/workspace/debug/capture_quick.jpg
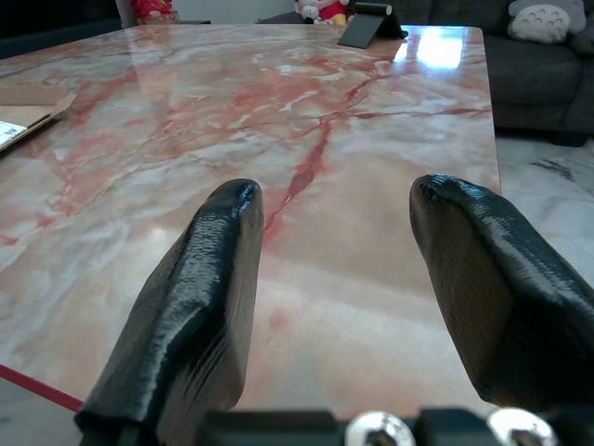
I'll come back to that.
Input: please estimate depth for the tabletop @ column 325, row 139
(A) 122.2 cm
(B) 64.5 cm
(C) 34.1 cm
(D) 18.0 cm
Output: (C)
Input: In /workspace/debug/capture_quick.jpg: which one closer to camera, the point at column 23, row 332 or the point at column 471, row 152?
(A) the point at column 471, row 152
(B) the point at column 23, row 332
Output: (B)
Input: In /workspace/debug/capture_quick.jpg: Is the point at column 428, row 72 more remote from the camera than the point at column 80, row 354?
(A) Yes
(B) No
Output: (A)
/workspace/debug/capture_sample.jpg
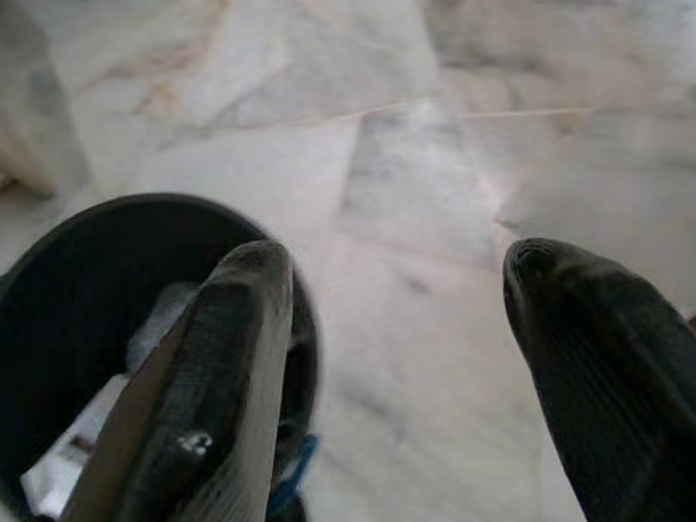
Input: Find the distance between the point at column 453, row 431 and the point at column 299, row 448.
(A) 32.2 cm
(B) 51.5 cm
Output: (A)
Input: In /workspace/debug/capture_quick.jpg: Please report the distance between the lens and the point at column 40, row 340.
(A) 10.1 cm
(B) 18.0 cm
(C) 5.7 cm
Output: (B)
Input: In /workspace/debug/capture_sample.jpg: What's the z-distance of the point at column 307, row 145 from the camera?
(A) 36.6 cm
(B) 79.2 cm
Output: (B)
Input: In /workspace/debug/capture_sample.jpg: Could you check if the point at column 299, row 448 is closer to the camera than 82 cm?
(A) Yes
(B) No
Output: (A)
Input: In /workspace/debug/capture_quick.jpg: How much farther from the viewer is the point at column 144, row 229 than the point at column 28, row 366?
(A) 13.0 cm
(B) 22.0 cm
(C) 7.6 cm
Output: (C)
